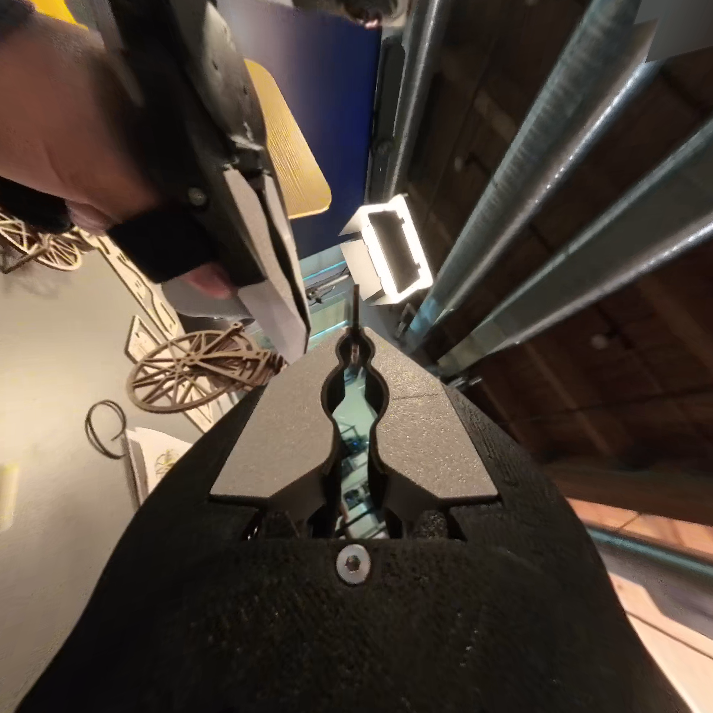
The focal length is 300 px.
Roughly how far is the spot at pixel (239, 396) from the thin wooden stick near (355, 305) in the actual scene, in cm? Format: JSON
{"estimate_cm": 62.0}

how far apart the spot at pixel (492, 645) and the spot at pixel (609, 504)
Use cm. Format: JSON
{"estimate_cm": 386.5}

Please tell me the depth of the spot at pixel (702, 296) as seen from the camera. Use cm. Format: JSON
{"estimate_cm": 194.6}

